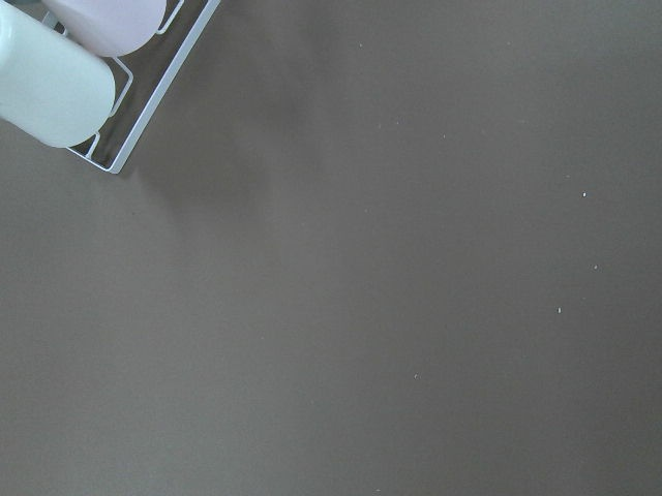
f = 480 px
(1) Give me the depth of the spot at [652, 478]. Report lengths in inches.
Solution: Depth: 15.1 inches.
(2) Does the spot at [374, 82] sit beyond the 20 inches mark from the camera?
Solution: no
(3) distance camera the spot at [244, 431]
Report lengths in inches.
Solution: It's 16.4 inches away.
